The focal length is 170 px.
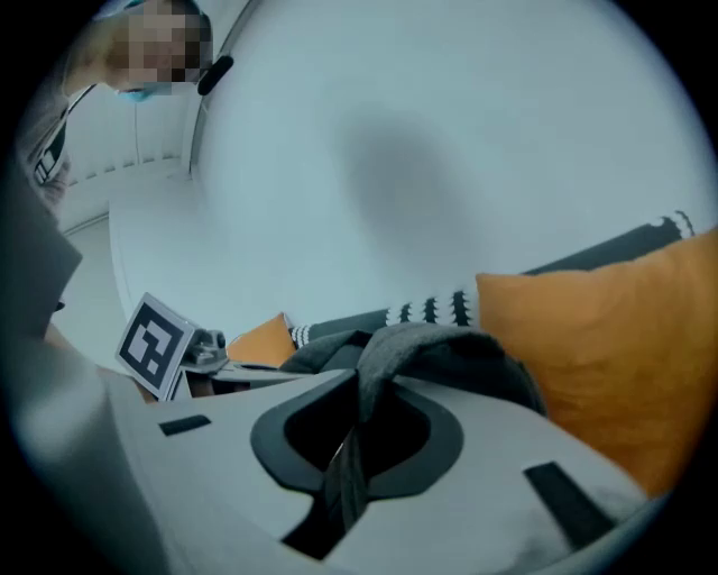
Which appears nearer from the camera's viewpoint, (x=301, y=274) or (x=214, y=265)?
(x=301, y=274)

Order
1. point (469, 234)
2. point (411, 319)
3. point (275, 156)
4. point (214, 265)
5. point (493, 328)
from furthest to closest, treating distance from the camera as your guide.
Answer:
point (214, 265), point (275, 156), point (411, 319), point (469, 234), point (493, 328)

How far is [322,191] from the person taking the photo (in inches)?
18.06

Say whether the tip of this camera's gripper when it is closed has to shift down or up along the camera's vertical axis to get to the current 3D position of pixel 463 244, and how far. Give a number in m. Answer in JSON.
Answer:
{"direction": "up", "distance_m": 0.136}

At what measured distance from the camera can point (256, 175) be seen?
2.000 feet

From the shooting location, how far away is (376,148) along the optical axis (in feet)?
1.085

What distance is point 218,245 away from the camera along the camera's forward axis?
3.658 feet

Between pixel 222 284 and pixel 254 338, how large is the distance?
37.65 inches

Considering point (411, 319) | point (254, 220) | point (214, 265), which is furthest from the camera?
point (214, 265)

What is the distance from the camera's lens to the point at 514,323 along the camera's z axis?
0.176 meters

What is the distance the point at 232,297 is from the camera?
47.85 inches

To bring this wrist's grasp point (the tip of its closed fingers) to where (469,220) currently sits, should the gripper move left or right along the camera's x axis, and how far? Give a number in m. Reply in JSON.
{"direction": "right", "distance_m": 0.222}

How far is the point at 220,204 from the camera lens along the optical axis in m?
0.923

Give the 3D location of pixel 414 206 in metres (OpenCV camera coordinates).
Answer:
(0.118, -0.171, 0.339)

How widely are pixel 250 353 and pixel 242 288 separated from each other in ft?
1.799

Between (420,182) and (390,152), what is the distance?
0.324 ft

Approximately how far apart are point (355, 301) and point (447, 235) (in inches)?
13.15

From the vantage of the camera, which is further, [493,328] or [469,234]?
[469,234]

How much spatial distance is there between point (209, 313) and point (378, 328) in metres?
1.579

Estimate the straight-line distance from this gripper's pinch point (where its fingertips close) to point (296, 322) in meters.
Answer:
0.770

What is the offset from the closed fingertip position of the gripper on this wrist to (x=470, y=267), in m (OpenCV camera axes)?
(0.238, -0.089, 0.212)

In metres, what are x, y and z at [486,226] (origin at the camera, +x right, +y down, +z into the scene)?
(0.243, -0.113, 0.273)

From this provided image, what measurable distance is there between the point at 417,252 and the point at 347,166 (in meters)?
0.285

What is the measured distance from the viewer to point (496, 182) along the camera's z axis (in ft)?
0.764

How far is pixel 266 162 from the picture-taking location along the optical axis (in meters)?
0.547

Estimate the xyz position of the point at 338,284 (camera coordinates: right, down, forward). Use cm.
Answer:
(-7.3, 0.0, 55.8)
